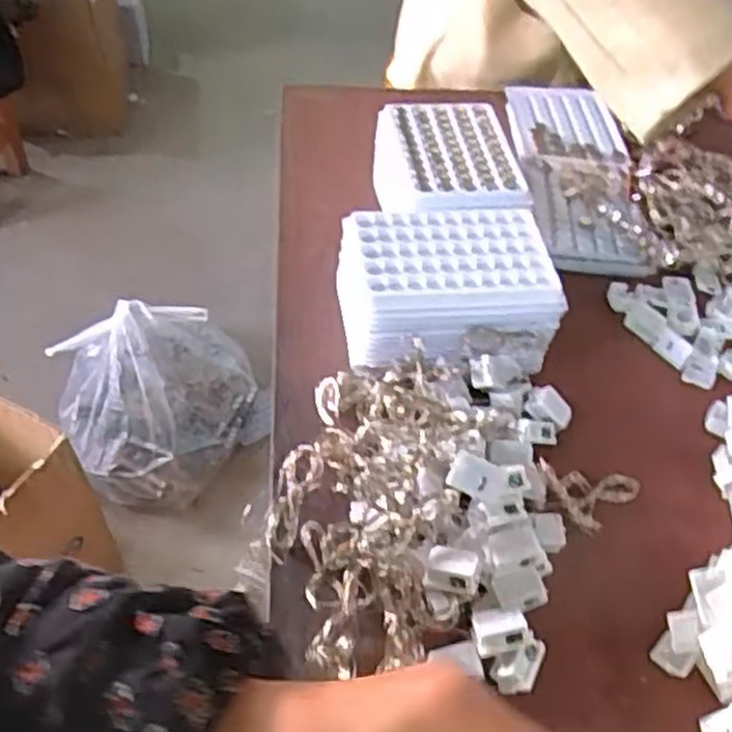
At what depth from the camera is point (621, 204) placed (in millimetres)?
609

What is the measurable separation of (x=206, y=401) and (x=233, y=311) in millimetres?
395

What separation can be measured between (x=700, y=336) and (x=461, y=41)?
51.1 centimetres

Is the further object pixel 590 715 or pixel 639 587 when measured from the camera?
pixel 639 587

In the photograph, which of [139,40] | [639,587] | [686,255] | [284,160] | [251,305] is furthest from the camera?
[139,40]

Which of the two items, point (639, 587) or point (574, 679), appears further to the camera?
point (639, 587)

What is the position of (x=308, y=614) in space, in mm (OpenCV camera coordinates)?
(-30, 130, 394)

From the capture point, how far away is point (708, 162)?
2.214ft

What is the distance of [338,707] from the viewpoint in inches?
9.51

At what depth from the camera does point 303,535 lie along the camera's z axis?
0.42m

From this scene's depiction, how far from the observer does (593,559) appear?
0.43m

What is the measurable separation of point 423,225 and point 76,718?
1.219 ft

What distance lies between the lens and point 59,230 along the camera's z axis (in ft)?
5.73

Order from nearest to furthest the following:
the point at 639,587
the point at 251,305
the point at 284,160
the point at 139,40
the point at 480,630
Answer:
the point at 480,630 → the point at 639,587 → the point at 284,160 → the point at 251,305 → the point at 139,40

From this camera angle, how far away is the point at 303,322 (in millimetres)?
558

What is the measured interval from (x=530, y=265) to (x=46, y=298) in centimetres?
127.8

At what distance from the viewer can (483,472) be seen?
385mm

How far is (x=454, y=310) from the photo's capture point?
1.591 feet

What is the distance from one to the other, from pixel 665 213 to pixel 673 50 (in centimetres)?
11.9

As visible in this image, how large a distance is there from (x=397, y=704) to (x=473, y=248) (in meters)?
0.34

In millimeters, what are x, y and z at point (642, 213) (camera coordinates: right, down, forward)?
(211, -113, 606)

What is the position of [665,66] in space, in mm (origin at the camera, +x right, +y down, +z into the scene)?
(231, -225, 628)

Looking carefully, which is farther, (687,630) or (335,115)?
(335,115)
